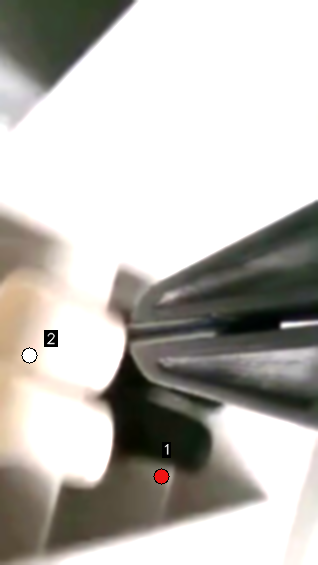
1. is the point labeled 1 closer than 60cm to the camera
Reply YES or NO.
NO.
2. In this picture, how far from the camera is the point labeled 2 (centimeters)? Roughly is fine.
Approximately 60cm.
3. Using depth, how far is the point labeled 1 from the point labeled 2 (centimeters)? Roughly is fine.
Approximately 27cm.
